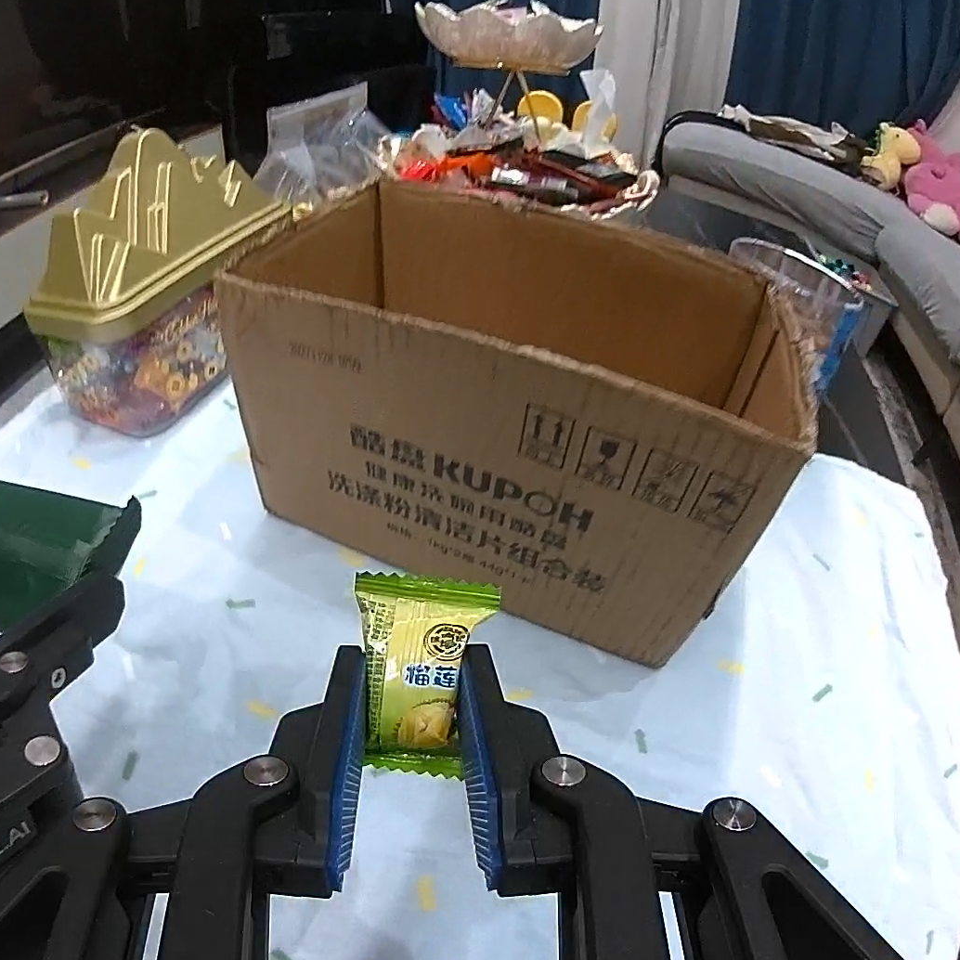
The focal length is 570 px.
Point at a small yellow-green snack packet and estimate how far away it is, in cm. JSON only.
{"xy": [415, 621], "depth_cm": 11.7}
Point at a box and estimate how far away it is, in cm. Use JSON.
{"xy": [576, 416], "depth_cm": 17.5}
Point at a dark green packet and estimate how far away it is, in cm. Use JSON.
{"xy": [23, 545], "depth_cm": 13.7}
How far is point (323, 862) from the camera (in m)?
0.063
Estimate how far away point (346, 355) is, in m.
0.204
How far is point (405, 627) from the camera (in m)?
0.117
